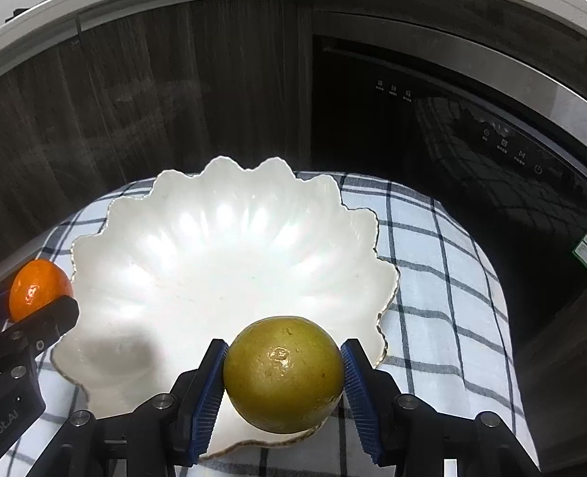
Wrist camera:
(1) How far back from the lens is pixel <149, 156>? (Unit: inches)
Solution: 18.9 in
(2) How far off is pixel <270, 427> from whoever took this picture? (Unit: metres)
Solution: 0.086 m
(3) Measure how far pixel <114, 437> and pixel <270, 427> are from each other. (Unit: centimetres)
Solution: 5.4 cm
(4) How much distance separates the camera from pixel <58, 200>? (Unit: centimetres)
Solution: 39.9 cm
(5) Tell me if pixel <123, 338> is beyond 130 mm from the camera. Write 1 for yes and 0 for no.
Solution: 1
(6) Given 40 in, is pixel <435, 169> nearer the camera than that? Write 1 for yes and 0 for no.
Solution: 1
